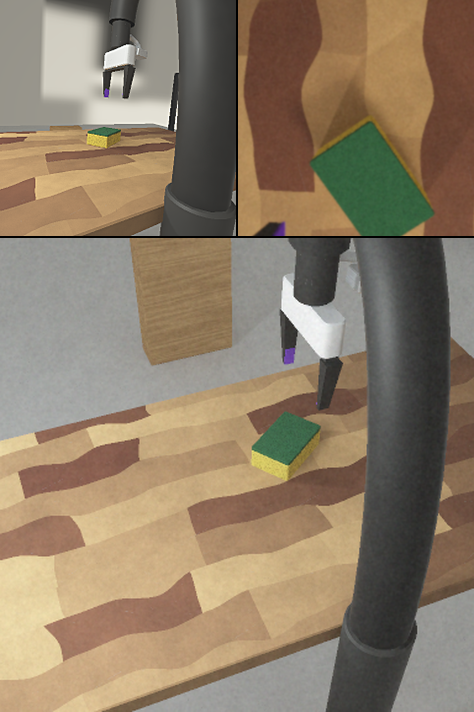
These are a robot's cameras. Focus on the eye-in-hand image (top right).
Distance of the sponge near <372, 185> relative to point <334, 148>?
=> 0.046 m.
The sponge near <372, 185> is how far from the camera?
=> 0.245 m.
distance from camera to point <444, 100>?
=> 0.267 m.
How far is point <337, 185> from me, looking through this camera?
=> 0.247 m.
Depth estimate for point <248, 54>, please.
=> 0.272 m.
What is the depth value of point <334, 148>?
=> 0.241 m.
